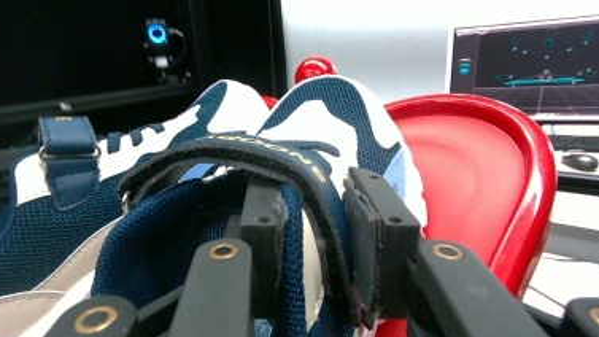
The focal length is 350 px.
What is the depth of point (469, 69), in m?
1.320
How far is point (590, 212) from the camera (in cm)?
142.4
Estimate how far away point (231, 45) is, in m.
1.350
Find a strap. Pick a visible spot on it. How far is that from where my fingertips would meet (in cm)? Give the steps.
Where the fingertips would meet: pixel (312, 195), depth ~ 11.2 cm
Strap: pixel (69, 150), depth ~ 15.2 cm
Ahead = object depth - fingertip depth = 15.2 - 11.2 = 4.0 cm
Right of the fingertips ~ -10.4 cm
Down from the fingertips ~ -1.8 cm
Total distance = sqrt(ahead**2 + right**2 + down**2) = sqrt(4.0**2 + (-10.4)**2 + (-1.8)**2) = 11.3 cm
